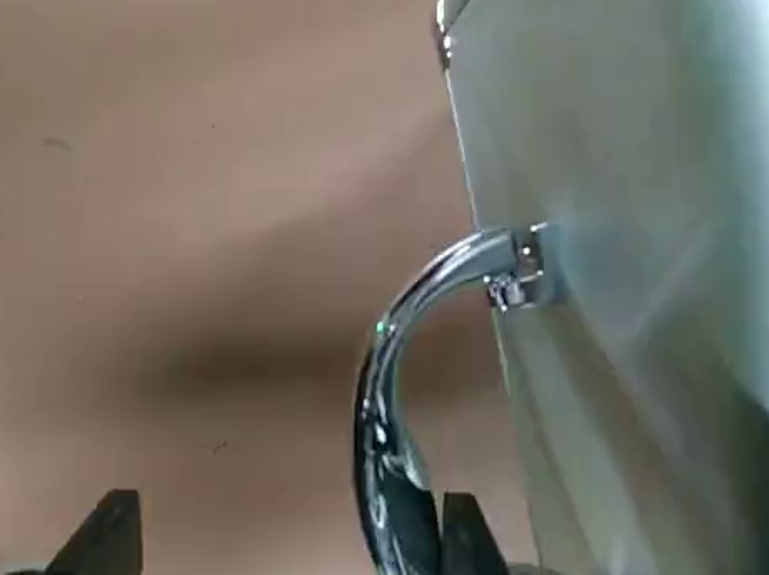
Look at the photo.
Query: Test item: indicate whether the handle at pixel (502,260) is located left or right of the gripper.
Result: Right!
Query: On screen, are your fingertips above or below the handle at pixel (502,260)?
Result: The fingertips appear below the handle at pixel (502,260) in the photo.
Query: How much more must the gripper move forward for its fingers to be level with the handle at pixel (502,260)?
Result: 3.4 centimeters from the fingertips.
